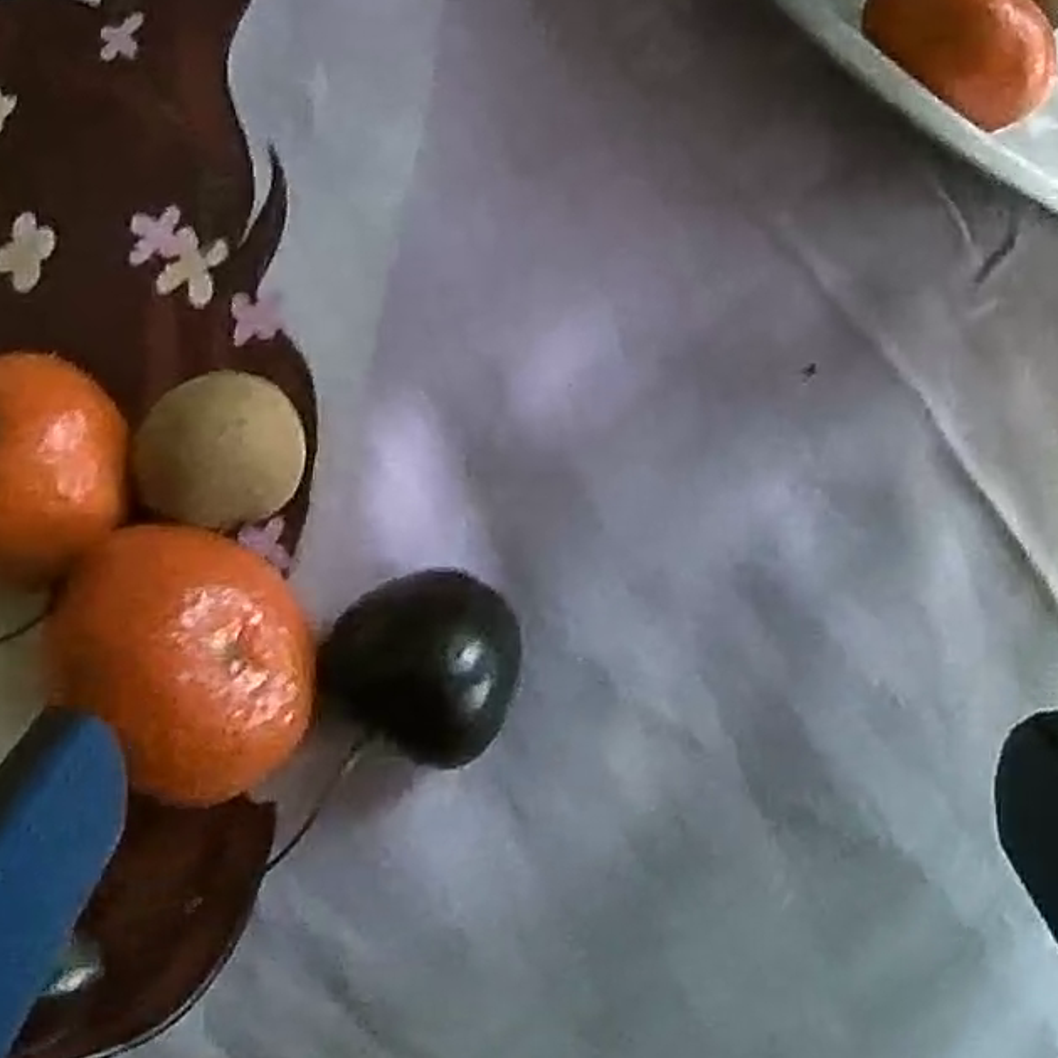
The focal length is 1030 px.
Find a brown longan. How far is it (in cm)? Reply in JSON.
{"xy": [221, 456], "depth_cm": 15.2}
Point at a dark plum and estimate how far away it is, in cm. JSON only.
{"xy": [429, 665], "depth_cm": 14.7}
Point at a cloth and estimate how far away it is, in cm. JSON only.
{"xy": [727, 614], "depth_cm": 16.7}
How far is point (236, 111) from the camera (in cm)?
17.8
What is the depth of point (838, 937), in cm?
15.6
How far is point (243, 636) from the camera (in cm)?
13.7
